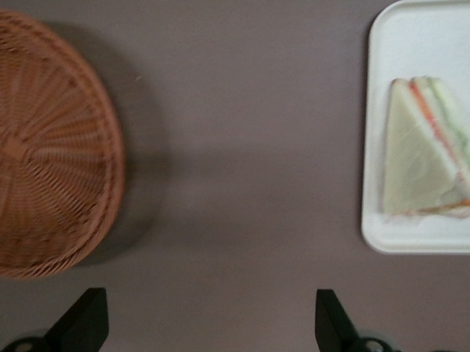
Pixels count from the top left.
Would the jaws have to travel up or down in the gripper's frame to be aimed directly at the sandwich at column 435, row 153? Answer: In the gripper's own frame, the vertical direction toward the sandwich at column 435, row 153 is up.
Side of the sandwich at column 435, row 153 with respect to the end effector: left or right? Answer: Right!
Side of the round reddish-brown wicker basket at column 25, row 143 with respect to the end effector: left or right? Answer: Left!
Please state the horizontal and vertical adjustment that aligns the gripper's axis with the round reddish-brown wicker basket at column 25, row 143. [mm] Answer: It's 238 mm to the left and 52 mm up in the gripper's frame.
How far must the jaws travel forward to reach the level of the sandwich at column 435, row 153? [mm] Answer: Roughly 172 mm ahead of the tips.
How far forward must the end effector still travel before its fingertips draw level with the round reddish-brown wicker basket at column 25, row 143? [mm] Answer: Approx. 261 mm.
